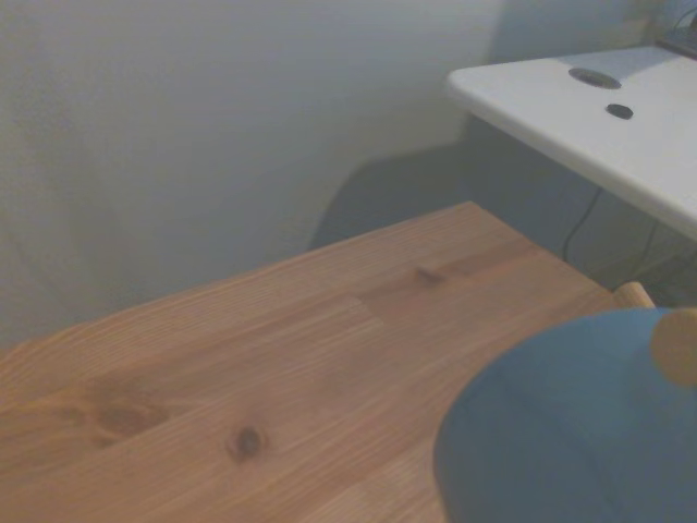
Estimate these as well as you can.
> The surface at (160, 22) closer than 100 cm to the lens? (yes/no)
yes
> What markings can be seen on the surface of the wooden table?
It has visible wood grain with a few dark knots.
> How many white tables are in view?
Just one.
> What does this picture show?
A wooden tabletop stands against a pale wall, with a rounded blue object at the lower right and a white table with dark spots or holes behind it.
